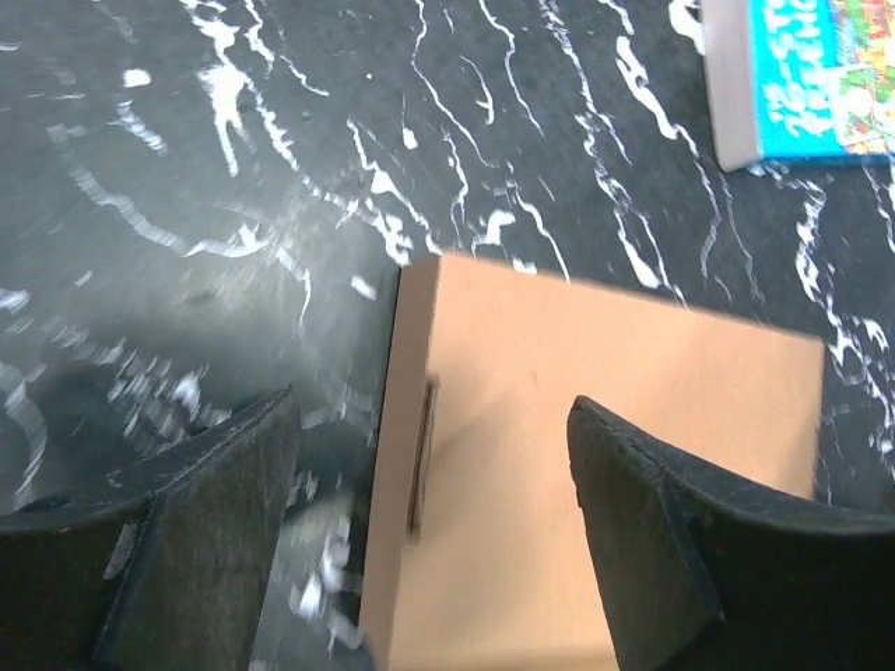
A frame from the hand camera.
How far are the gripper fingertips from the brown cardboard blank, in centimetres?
7
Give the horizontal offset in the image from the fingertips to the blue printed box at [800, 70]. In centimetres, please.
right: 18
